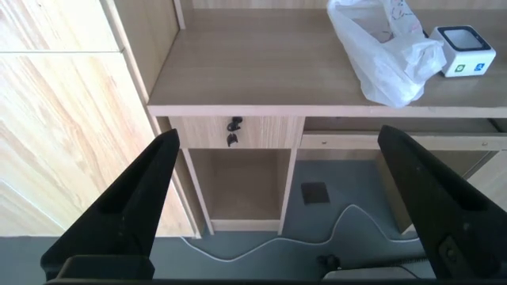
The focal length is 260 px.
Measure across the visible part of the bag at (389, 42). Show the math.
True size ~ 15.5 cm
Edges: (350, 60), (422, 28)
Size in the image = sqrt((422 - 350)**2 + (60 - 28)**2) = 79 px
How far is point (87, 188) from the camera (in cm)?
68.0
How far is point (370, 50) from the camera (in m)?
0.482
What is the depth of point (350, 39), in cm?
52.4
